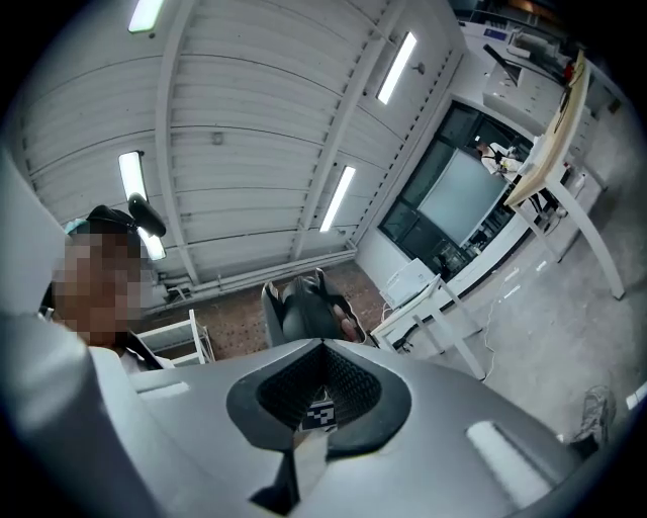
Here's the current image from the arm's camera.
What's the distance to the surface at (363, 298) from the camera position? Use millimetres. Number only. 3598
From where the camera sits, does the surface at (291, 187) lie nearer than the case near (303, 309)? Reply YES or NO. NO
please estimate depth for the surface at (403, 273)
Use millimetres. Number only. 1276
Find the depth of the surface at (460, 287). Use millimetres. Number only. 2559
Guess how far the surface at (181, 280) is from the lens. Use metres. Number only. 1.945
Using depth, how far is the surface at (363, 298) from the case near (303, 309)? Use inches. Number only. 145.8
